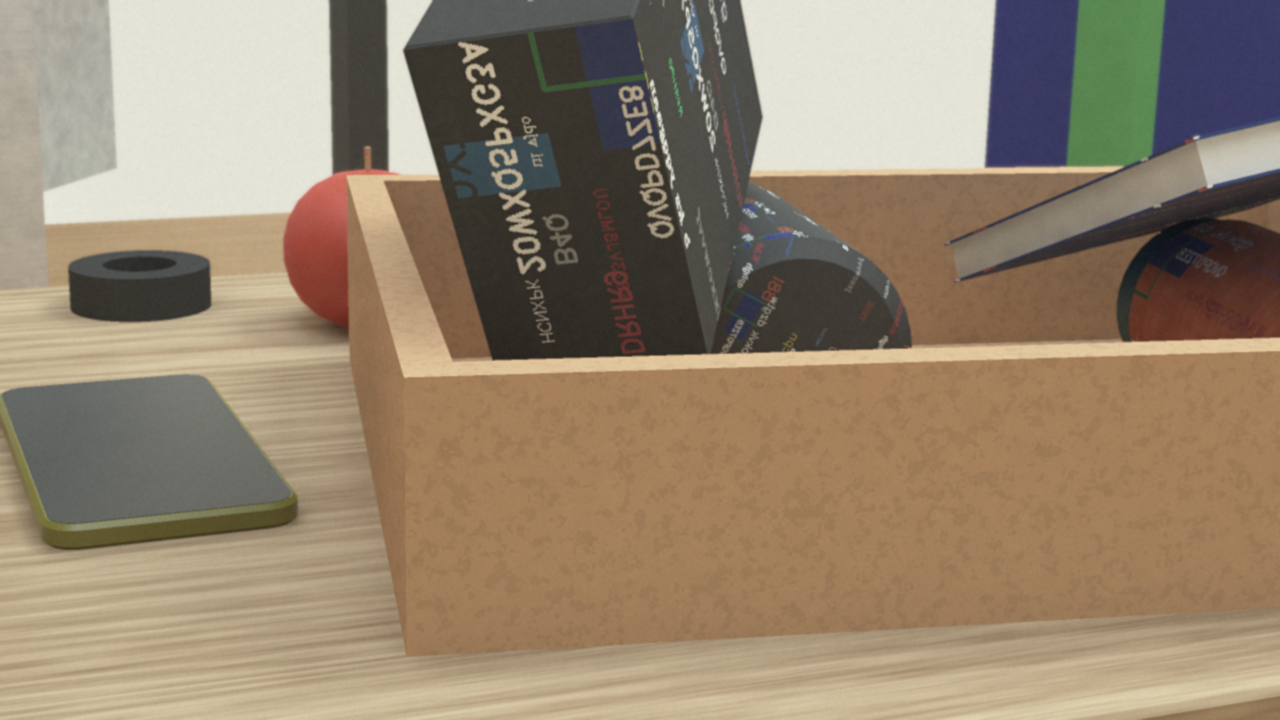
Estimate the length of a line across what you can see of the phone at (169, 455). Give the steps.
True span: about 7.7 cm
Opposite edges: (18, 472), (259, 445)
Span in pixels = sqrt((259 - 18)^2 + (472 - 445)^2) = 243 px
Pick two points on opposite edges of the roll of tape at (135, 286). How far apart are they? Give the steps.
True span: about 5.9 cm
Opposite edges: (69, 286), (210, 286)
Span in pixels = 210 - 69 = 141 px
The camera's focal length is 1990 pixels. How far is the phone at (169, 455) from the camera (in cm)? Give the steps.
Distance from the camera = focal length * true span / span in pixels = 1990 * 7.7 / 243 = 63.1 cm
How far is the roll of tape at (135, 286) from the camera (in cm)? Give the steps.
Distance from the camera = focal length * true span / span in pixels = 1990 * 5.9 / 141 = 83.3 cm
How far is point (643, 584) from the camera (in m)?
0.521
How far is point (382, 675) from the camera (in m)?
0.502
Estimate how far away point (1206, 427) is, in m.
0.540
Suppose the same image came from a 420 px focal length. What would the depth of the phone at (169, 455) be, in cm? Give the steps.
Distance from the camera = focal length * true span / span in pixels = 420 * 7.7 / 243 = 13.3 cm
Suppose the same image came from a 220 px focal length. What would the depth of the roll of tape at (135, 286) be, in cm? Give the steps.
Distance from the camera = focal length * true span / span in pixels = 220 * 5.9 / 141 = 9.2 cm
